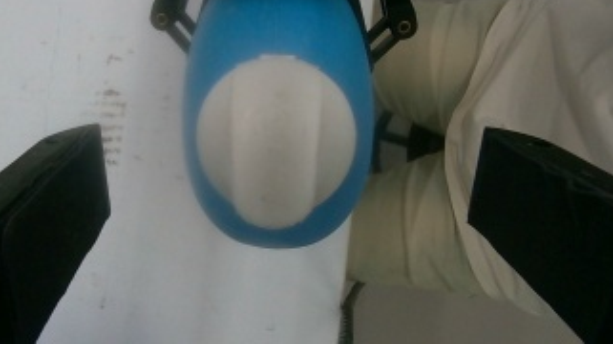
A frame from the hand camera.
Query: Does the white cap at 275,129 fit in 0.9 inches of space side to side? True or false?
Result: False
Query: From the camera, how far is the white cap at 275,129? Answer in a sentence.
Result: The range from the camera to the white cap at 275,129 is 0.087 metres.
